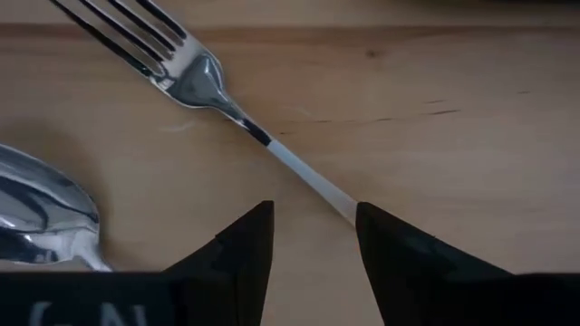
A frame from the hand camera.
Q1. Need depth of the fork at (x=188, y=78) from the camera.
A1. 101 mm from the camera.

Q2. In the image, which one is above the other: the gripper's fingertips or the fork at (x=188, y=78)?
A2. The fork at (x=188, y=78) appears above the gripper's fingertips in the image.

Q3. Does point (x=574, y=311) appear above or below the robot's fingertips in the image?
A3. In the image, point (x=574, y=311) is below the robot's fingertips.

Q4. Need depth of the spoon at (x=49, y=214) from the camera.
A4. 98 mm from the camera.

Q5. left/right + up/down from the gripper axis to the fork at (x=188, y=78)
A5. Translate 46 mm left and 49 mm up.

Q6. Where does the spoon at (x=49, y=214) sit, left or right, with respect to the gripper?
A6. Left for the spoon at (x=49, y=214).

